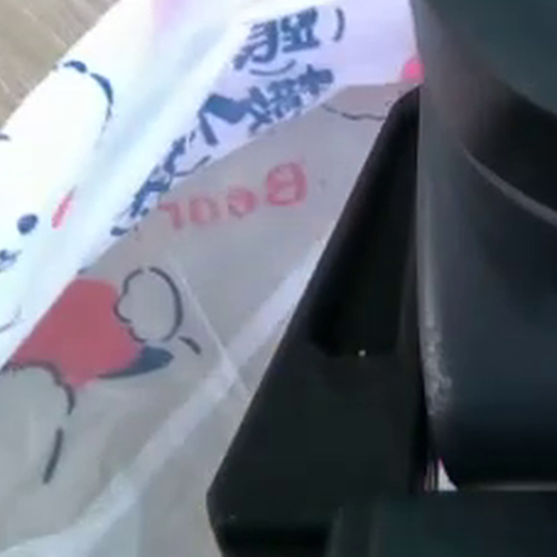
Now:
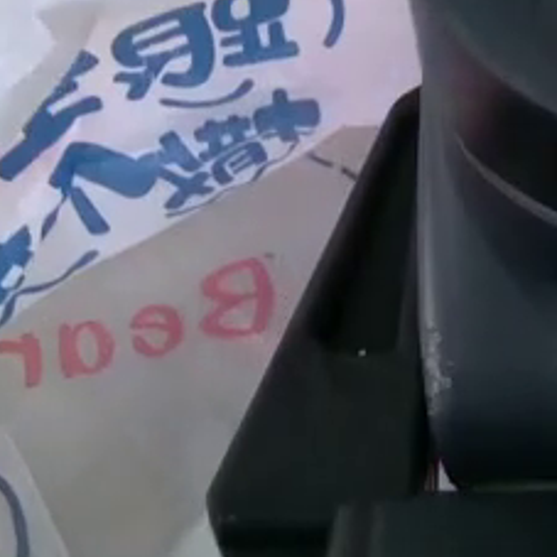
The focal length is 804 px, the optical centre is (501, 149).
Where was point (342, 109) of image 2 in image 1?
[347, 74]
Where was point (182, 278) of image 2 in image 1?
[255, 172]
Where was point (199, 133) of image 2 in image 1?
[269, 88]
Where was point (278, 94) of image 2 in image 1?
[308, 67]
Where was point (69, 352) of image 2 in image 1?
[196, 211]
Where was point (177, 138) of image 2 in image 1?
[258, 90]
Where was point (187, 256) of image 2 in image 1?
[258, 160]
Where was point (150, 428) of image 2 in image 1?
[242, 250]
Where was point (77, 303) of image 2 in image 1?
[199, 185]
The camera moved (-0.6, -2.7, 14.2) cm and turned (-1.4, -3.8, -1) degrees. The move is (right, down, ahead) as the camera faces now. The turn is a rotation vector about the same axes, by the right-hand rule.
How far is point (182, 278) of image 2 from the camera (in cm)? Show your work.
Same point in image 1: (255, 172)
Lens distortion: small
With the camera's turn undone = (255, 172) rotated by (1.4, 3.8, 1) degrees = (312, 148)
Shift in x = 312 − 182 = 130 px
Pixels from centre = 312 − 501 = -189 px
Depth = (focal length × move right − pixels from centre × move ahead) / shift = (804 × (-0.6) − (-189) × 14.2) / 130 = (-482.4 − (-2683.8)) / 130 = 2201.4 / 130 = 16.9 cm
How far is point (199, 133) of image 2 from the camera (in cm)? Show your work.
Same point in image 1: (269, 88)
Lens distortion: small
With the camera's turn undone = (269, 88) rotated by (1.4, 3.8, 1) degrees = (327, 66)
Shift in x = 327 − 199 = 128 px
Pixels from centre = 327 − 501 = -174 px
Depth = (focal length × move right − pixels from centre × move ahead) / shift = (804 × (-0.6) − (-174) × 14.2) / 128 = (-482.4 − (-2470.8)) / 128 = 1988.4 / 128 = 15.5 cm
